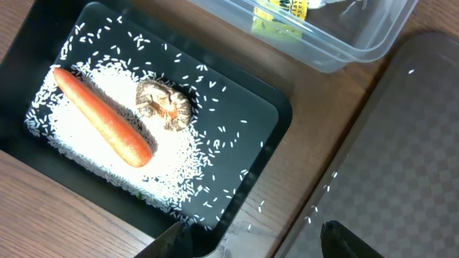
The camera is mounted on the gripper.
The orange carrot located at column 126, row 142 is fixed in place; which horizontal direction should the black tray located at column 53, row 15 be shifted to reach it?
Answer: right
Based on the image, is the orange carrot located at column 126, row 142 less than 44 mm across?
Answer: yes
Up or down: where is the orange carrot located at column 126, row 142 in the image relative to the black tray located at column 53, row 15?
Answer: down
